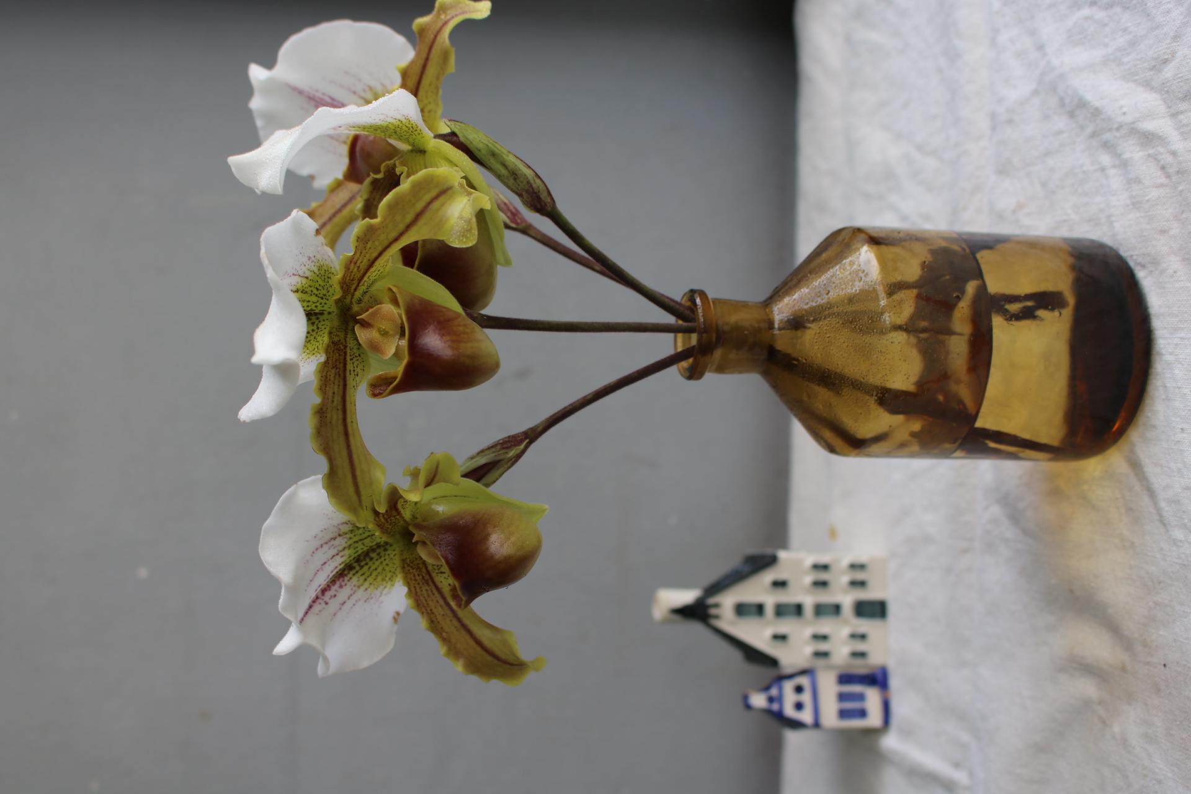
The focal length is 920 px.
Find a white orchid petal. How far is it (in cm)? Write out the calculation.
Location: (285, 312)
Opposite edges: (270, 414), (299, 209)
Size in pixels = √((299 - 270)² + (414 - 209)²) = 207 px
Real size ≈ 5.5 cm
Distance from the camera = focal length × real size / size in pixels = 920 × 5.5 / 207 = 24.4 cm
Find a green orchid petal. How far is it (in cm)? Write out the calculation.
Location: (343, 428)
Opposite edges: (334, 324), (357, 524)
Size in pixels = √((357 - 334)² + (524 - 324)²) = 201 px
Real size ≈ 5.9 cm
Distance from the camera = focal length × real size / size in pixels = 920 × 5.9 / 201 = 27.0 cm
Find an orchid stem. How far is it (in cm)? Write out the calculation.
Location: (521, 441)
Opposite edges: (464, 476), (693, 345)
Size in pixels = √((693 - 464)² + (476 - 345)²) = 264 px
Real size ≈ 8.5 cm
Distance from the camera = focal length × real size / size in pixels = 920 × 8.5 / 264 = 29.6 cm
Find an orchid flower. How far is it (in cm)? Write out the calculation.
Location: (399, 562)
Opposite edges: (270, 572), (530, 567)
Size in pixels = √((530 - 270)² + (572 - 567)²) = 260 px
Real size ≈ 8.0 cm
Distance from the camera = focal length × real size / size in pixels = 920 × 8.0 / 260 = 28.3 cm
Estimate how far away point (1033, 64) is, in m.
0.39
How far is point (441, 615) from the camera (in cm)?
28.7
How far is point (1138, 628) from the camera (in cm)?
32.9
